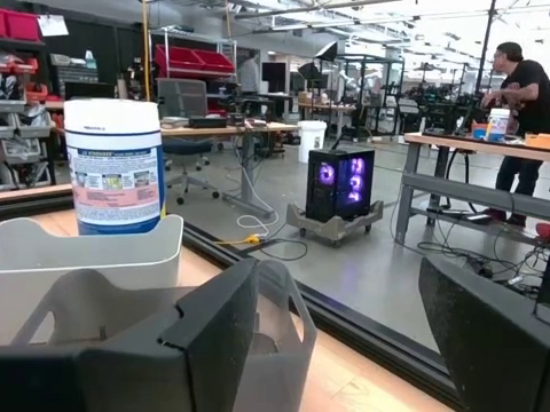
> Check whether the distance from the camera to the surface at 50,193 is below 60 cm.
No.
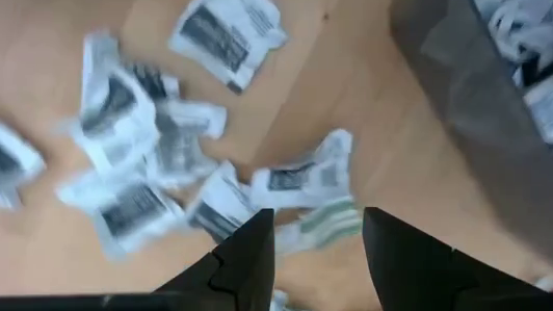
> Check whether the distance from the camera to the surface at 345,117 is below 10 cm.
No.
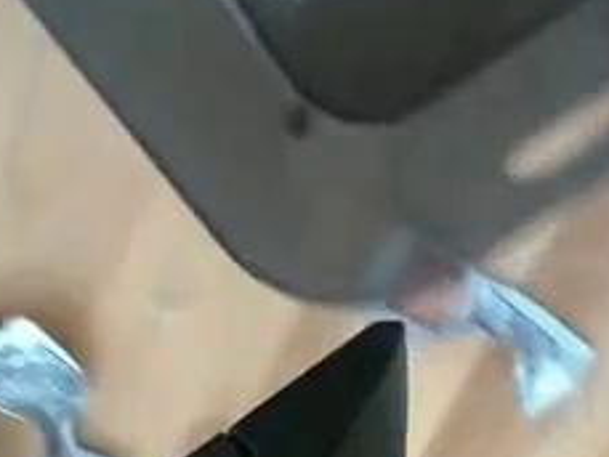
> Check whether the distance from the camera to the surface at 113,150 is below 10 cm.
No.
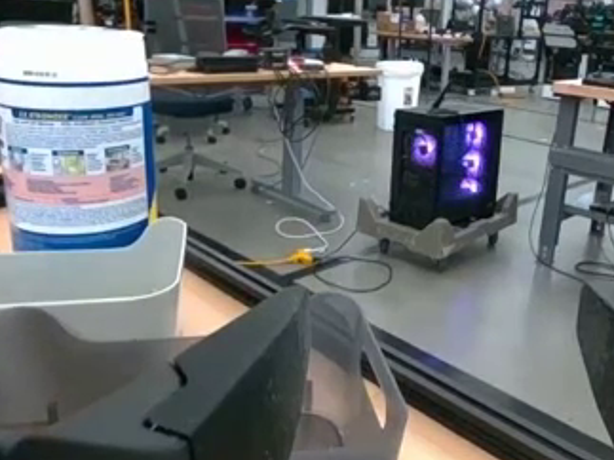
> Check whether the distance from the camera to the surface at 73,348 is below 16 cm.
No.
